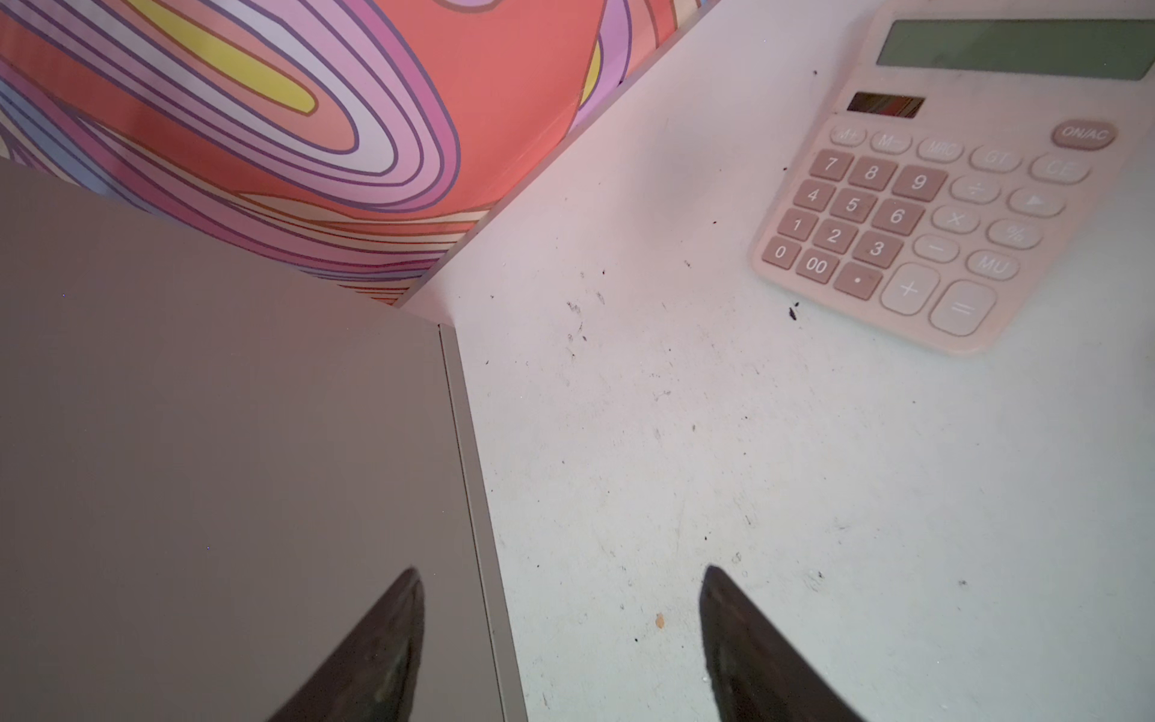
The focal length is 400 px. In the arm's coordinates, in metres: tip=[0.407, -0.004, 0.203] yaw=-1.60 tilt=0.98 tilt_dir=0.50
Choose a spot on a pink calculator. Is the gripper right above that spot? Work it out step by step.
Pink calculator: pixel (984, 124)
Where the gripper would land: (743, 540)
Gap right in the picture ≈ 0.142 m
Gap up in the picture ≈ 0.177 m
Picture right, in the arm's axes = (cos(yaw), sin(yaw)) = (cos(-1.60), sin(-1.60)) = (-0.029, -1.000)
Picture up, in the arm's axes = (-sin(yaw), cos(yaw)) = (1.000, -0.029)
Move = gap right * picture right + gap up * picture up = 0.142 * (-0.029, -1.000) + 0.177 * (1.000, -0.029) = (0.173, -0.147) m
Goal = tip + move = (0.407, -0.004) + (0.173, -0.147) = (0.580, -0.151) m
Distance to move = sqrt(0.173^2 + (-0.147)^2) = 0.227 m
Lined up (within 0.02 m)? 0.227 >= 0.02, so no
